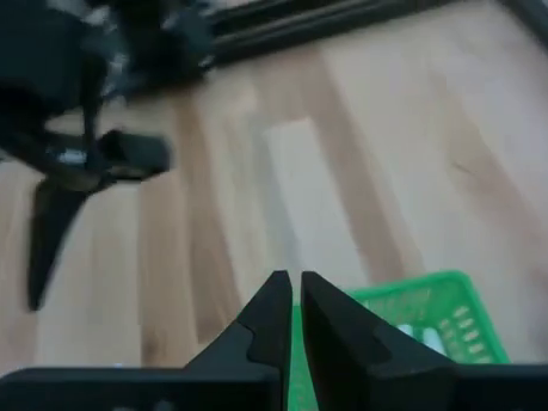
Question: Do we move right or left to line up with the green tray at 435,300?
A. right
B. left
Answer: A.

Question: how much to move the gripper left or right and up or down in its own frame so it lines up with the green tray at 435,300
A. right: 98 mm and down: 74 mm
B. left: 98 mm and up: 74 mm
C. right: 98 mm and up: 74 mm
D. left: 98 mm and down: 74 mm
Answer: A.

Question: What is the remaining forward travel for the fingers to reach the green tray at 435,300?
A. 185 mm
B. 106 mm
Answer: B.

